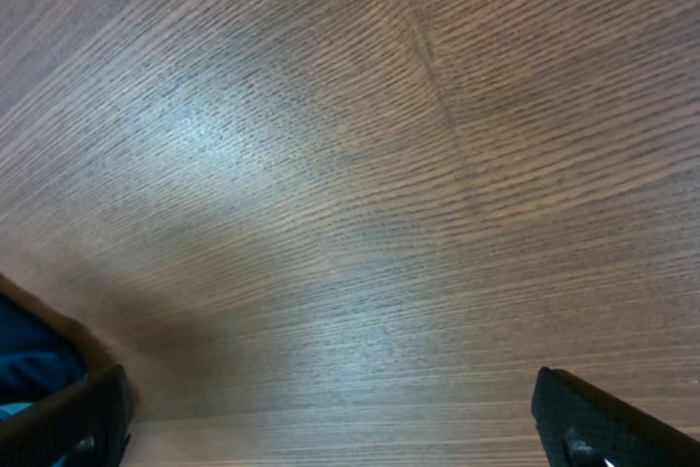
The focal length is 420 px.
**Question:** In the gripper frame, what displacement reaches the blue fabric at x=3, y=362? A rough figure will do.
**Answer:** Go 24 centimeters to the left, 14 centimeters down and 16 centimeters forward.

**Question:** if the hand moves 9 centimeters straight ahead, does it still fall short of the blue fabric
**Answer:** Yes.

